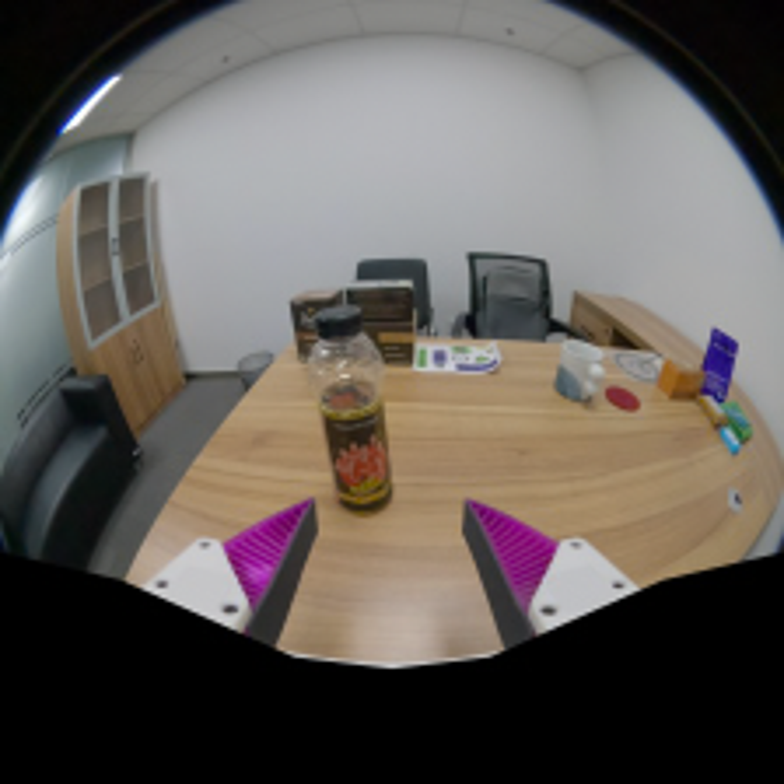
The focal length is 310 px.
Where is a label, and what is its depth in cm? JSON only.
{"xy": [355, 428], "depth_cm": 27.8}
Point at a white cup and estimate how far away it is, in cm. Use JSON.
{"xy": [582, 372], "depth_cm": 47.6}
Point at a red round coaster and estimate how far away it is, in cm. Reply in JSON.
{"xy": [617, 397], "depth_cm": 51.2}
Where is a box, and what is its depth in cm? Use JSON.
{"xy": [306, 306], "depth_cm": 60.9}
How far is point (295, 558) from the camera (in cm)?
10.4
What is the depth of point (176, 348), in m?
2.037
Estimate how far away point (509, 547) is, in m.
0.101
